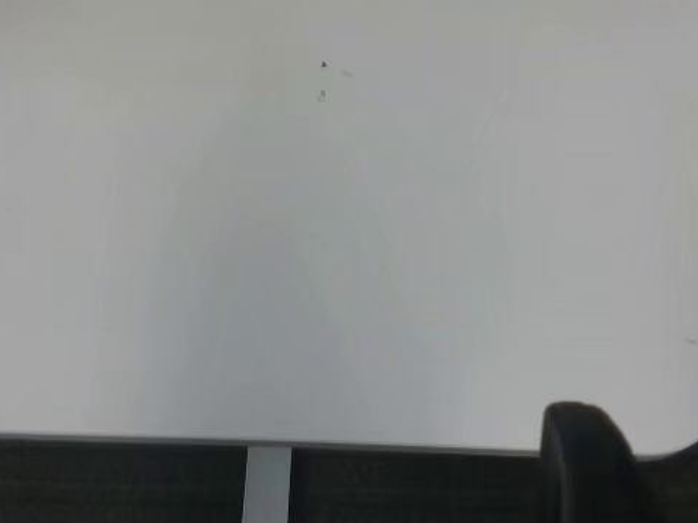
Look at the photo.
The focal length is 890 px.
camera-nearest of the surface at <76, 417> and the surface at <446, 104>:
The surface at <76, 417>.
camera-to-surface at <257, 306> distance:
0.50 m.
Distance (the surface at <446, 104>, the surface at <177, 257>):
0.19 m.
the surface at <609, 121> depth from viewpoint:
0.54 m.
